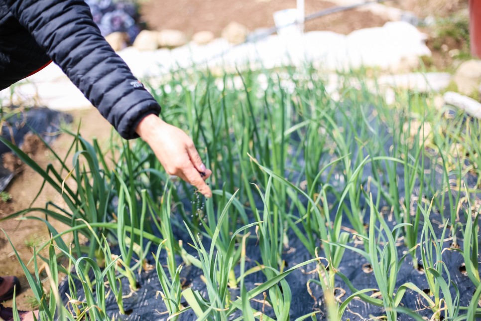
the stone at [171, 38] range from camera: 373 centimeters.
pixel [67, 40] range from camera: 101 centimeters.
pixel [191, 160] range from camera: 104 centimeters.
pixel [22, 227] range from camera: 139 centimeters.
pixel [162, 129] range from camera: 101 centimeters.
